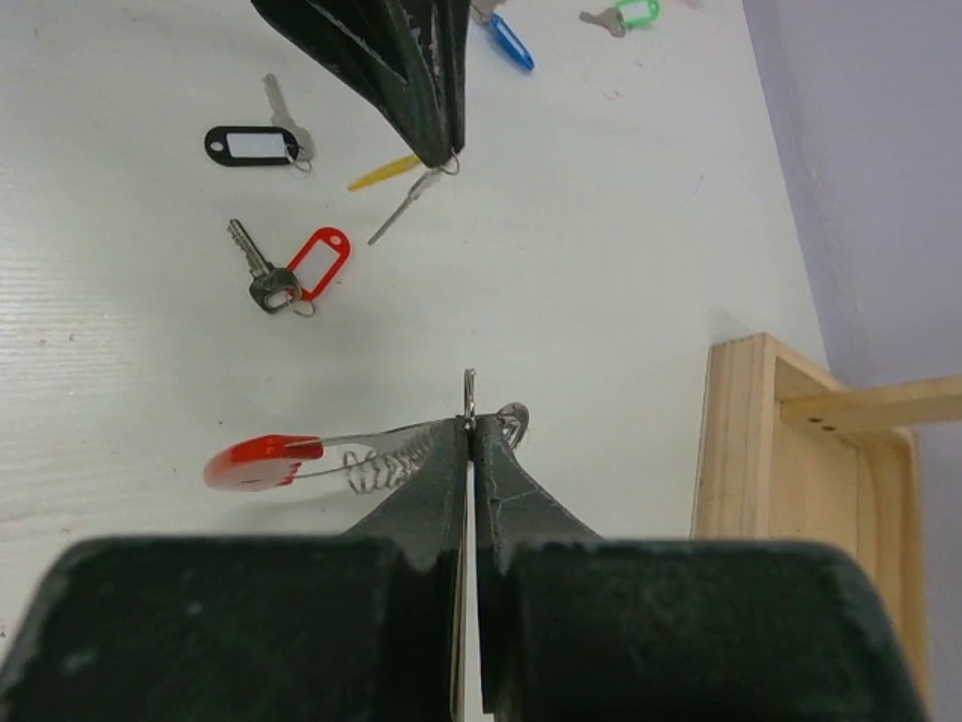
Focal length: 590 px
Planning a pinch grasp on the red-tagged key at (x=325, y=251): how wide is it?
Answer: 2 centimetres.
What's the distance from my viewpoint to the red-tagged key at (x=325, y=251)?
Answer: 32 centimetres.
